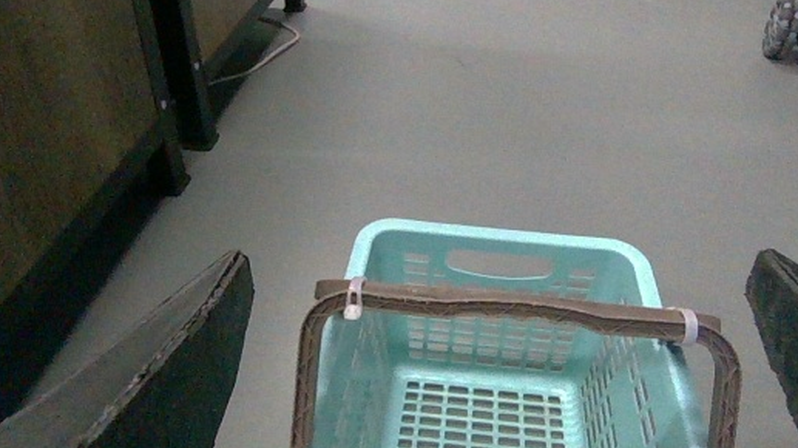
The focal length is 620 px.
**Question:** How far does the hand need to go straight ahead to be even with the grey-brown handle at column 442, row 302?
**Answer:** roughly 0.22 metres

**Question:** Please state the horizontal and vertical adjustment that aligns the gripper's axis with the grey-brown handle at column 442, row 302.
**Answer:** left: 0.01 metres; down: 0.21 metres

